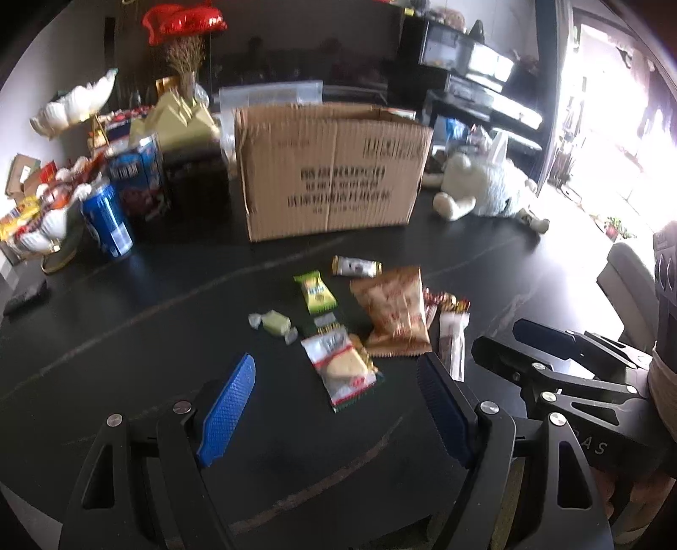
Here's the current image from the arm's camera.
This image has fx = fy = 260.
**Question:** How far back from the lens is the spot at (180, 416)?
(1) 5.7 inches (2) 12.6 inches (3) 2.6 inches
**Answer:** (3)

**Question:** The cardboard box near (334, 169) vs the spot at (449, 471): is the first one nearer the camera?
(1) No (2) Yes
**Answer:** (1)

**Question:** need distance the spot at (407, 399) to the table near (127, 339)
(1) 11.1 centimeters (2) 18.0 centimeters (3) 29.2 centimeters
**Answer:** (3)

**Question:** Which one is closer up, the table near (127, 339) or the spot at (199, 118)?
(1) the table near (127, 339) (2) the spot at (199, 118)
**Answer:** (1)

